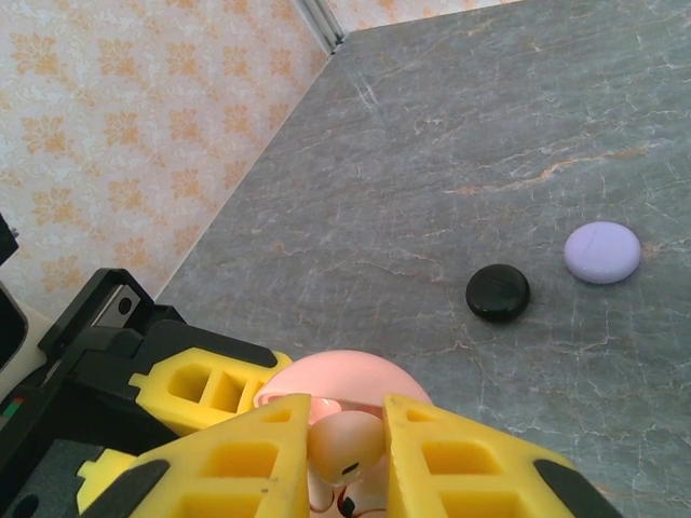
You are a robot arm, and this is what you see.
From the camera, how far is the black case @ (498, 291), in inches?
Maybe 12.9 in.
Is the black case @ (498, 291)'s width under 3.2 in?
Yes
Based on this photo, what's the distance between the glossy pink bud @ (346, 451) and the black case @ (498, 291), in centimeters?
My estimate is 26.9 cm.
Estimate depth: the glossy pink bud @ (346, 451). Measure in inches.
3.3 in or so.
